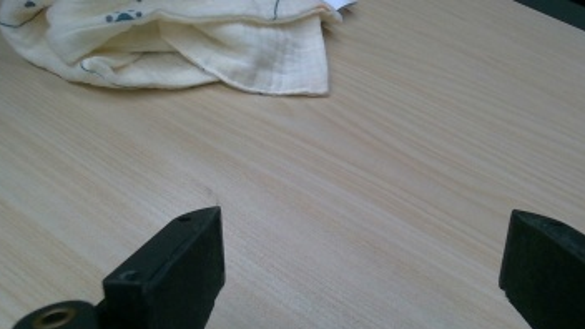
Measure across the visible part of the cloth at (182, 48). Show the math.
True size ≈ 19.0 cm
Opposite edges: (12, 48), (324, 48)
Size in pixels = 324 − 12 = 312 px
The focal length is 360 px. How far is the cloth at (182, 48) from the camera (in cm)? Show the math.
Depth = focal length × true size / size in pixels = 360 × 19.0 / 312 = 21.9 cm
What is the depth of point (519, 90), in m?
0.297
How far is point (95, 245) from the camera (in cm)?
14.9
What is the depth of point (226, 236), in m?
0.164
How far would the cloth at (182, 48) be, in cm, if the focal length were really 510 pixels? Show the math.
Depth = focal length × true size / size in pixels = 510 × 19.0 / 312 = 31.1 cm
